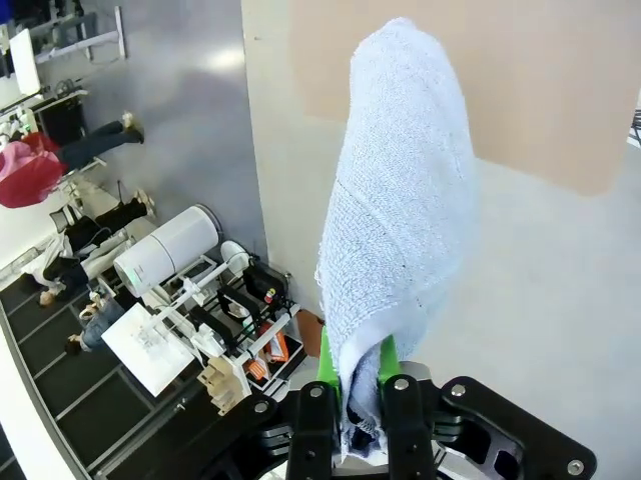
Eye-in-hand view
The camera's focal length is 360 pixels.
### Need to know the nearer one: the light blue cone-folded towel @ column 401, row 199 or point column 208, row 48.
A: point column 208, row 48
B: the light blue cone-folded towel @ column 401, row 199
B

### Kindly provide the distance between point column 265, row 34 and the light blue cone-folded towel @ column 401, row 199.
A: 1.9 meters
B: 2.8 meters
A

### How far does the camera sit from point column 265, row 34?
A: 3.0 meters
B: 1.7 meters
B

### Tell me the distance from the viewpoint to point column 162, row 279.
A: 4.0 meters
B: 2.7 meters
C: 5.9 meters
B

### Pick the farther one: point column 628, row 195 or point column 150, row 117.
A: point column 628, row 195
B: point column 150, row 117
B

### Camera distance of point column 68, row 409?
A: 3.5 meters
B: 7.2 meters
A

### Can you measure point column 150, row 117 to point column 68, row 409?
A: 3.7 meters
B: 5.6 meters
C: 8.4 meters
A

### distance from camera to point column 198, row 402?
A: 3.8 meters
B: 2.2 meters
A

